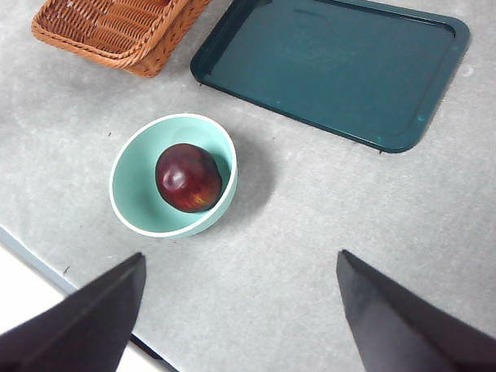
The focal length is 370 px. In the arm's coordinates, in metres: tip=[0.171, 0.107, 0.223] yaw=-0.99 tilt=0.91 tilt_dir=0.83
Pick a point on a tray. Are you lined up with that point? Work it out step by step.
Tray: at (337, 61)
Where the gripper would land if it went straight down: (315, 330)
Error right in the picture: about 0.047 m
Error up in the picture: about 0.262 m
Picture right, in the arm's axes = (cos(yaw), sin(yaw)) = (cos(-0.99), sin(-0.99)) = (0.549, -0.836)
Picture up, in the arm's axes = (-sin(yaw), cos(yaw)) = (0.836, 0.549)
Move = error right * picture right + error up * picture up = 0.047 * (0.549, -0.836) + 0.262 * (0.836, 0.549) = (0.245, 0.105) m
Target = tip + move = (0.171, 0.107) + (0.245, 0.105) = (0.416, 0.212) m
Distance to move = sqrt(0.245^2 + 0.105^2) = 0.267 m
Lined up (within 0.02 m)? 0.267 >= 0.02, so no
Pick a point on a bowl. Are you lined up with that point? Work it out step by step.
Bowl: at (129, 185)
Where the gripper would land if it went straight down: (315, 330)
Error right in the picture: about -0.158 m
Error up in the picture: about 0.125 m
Picture right, in the arm's axes = (cos(yaw), sin(yaw)) = (cos(-0.99), sin(-0.99)) = (0.549, -0.836)
Picture up, in the arm's axes = (-sin(yaw), cos(yaw)) = (0.836, 0.549)
Move = error right * picture right + error up * picture up = -0.158 * (0.549, -0.836) + 0.125 * (0.836, 0.549) = (0.018, 0.201) m
Target = tip + move = (0.171, 0.107) + (0.018, 0.201) = (0.189, 0.308) m
Distance to move = sqrt(0.018^2 + 0.201^2) = 0.202 m
Lined up (within 0.02 m)? 0.202 >= 0.02, so no
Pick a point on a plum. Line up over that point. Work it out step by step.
Plum: at (187, 177)
Where the gripper would land if it went straight down: (315, 330)
Error right in the picture: about -0.092 m
Error up in the picture: about 0.118 m
Picture right, in the arm's axes = (cos(yaw), sin(yaw)) = (cos(-0.99), sin(-0.99)) = (0.549, -0.836)
Picture up, in the arm's axes = (-sin(yaw), cos(yaw)) = (0.836, 0.549)
Move = error right * picture right + error up * picture up = -0.092 * (0.549, -0.836) + 0.118 * (0.836, 0.549) = (0.048, 0.142) m
Target = tip + move = (0.171, 0.107) + (0.048, 0.142) = (0.219, 0.249) m
Distance to move = sqrt(0.048^2 + 0.142^2) = 0.150 m
Lined up already (within 0.02 m)? 0.150 >= 0.02, so no
